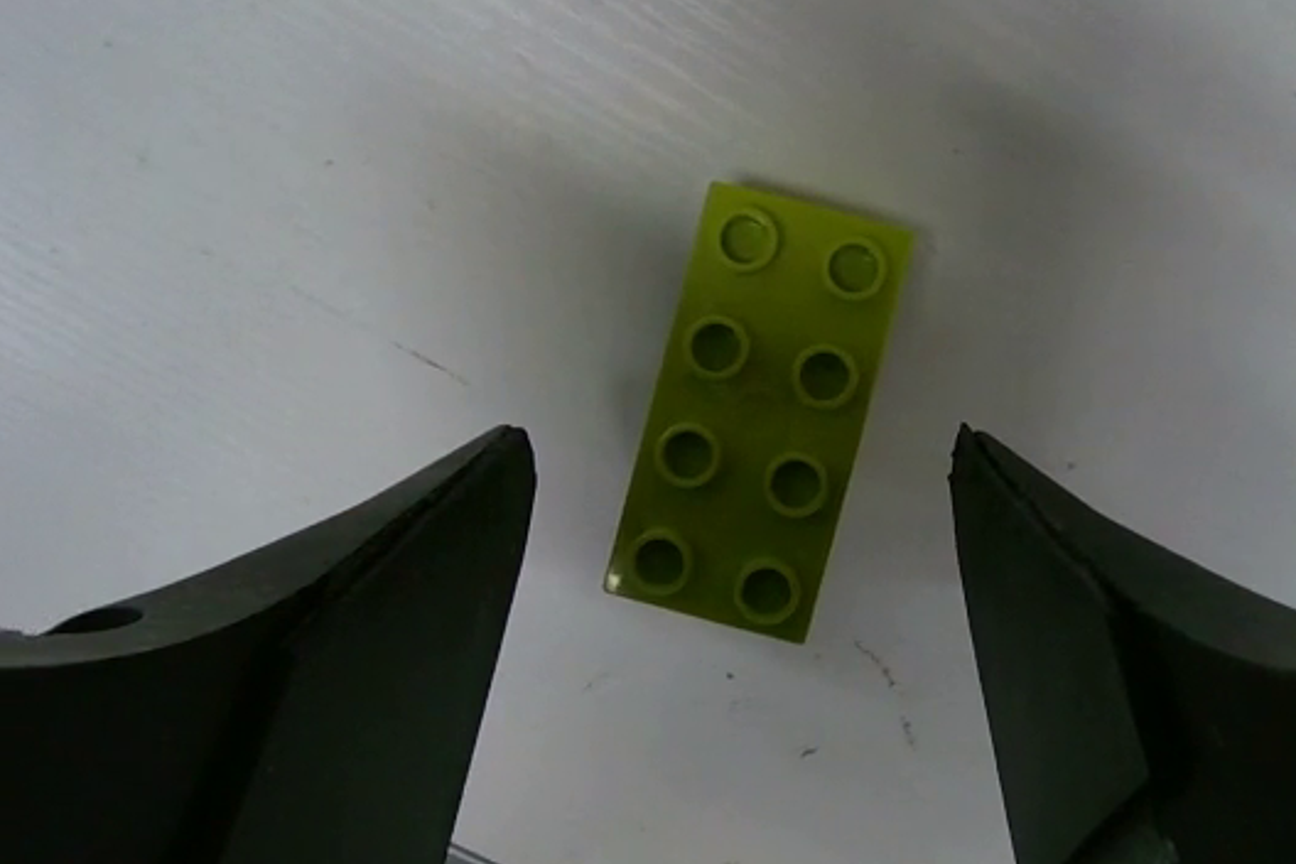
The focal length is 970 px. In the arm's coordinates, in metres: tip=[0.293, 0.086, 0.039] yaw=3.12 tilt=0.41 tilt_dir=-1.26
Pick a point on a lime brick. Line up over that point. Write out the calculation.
Lime brick: at (767, 406)
Going straight down, the gripper lands at: (740, 450)
Error right in the image ≈ 0.005 m
Error up in the image ≈ 0.011 m
Image right, in the arm's axes = (cos(yaw), sin(yaw)) = (cos(3.12), sin(3.12)) = (-1.000, 0.022)
Image up, in the arm's axes = (-sin(yaw), cos(yaw)) = (-0.022, -1.000)
Move = error right · image right + error up · image up = 0.005 · (-1.000, 0.022) + 0.011 · (-0.022, -1.000) = (-0.005, -0.011) m
Target = tip + move = (0.293, 0.086) + (-0.005, -0.011) = (0.288, 0.075) m
Length of the move = √((-0.005)² + (-0.011)²) = 0.012 m
Lined up already (within 0.02 m)? 0.012 < 0.02, so yes
